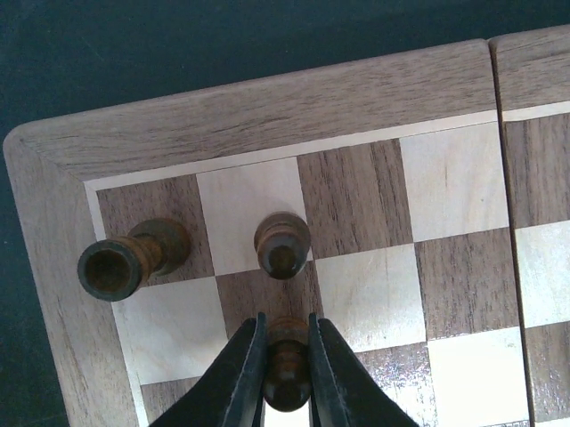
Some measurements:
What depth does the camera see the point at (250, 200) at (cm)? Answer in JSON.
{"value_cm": 10.1}
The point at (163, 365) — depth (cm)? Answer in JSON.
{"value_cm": 10.7}
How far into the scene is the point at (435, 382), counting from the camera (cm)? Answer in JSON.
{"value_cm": 10.6}
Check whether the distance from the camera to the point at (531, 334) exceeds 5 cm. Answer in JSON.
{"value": true}
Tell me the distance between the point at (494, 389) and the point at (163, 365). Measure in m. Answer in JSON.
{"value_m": 0.102}
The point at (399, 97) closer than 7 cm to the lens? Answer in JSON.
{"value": false}
